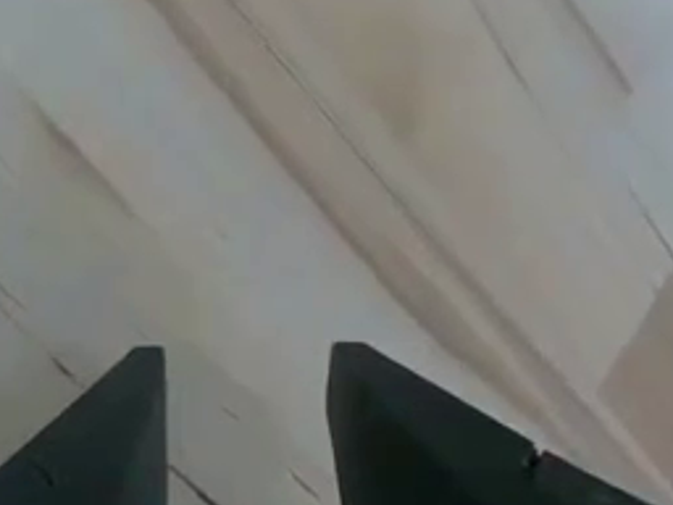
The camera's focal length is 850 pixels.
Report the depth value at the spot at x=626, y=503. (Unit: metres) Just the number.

0.07

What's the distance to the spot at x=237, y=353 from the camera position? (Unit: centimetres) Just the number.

13

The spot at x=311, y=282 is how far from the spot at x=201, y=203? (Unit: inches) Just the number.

1

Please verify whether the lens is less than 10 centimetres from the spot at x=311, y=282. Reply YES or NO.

NO

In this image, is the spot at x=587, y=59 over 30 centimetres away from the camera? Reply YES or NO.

NO

